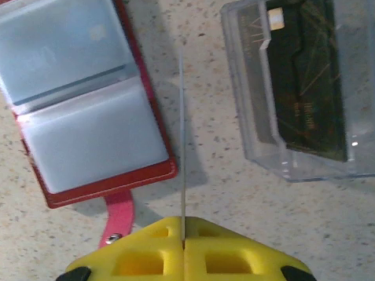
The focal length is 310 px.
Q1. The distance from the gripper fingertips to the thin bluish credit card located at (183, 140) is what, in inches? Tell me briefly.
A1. Roughly 5 inches.

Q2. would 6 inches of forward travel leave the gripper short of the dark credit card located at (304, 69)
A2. No

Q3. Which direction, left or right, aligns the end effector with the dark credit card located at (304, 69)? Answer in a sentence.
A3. For the dark credit card located at (304, 69), it's right.

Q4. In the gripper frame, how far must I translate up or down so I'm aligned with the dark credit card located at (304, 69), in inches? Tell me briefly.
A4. About 1 inch up.

